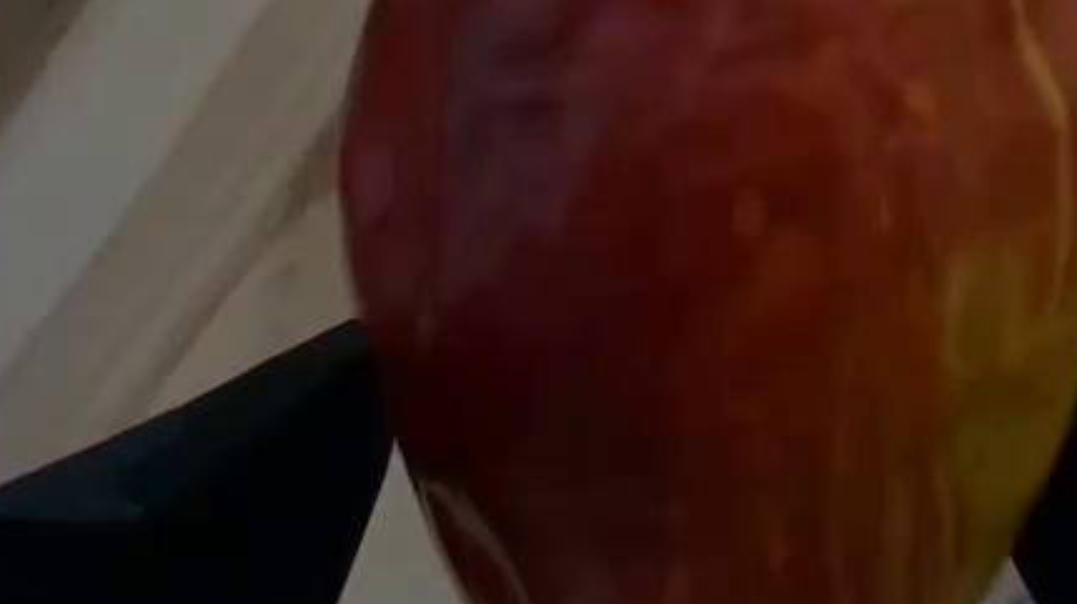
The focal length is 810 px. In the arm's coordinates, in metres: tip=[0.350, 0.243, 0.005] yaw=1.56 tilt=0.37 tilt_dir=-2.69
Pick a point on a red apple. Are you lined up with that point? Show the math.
Red apple: at (735, 231)
Where the gripper would land: (690, 356)
Error right in the image: about 0.008 m
Error up in the image: about 0.018 m
Image right, in the arm's axes = (cos(yaw), sin(yaw)) = (cos(1.56), sin(1.56)) = (0.011, 1.000)
Image up, in the arm's axes = (-sin(yaw), cos(yaw)) = (-1.000, 0.011)
Move = error right * image right + error up * image up = 0.008 * (0.011, 1.000) + 0.018 * (-1.000, 0.011) = (-0.018, 0.008) m
Target = tip + move = (0.350, 0.243) + (-0.018, 0.008) = (0.332, 0.251) m
Length of the move = sqrt((-0.018)^2 + 0.008^2) = 0.01970 m
Lined up (within 0.02 m)? 0.01970 < 0.02, so yes
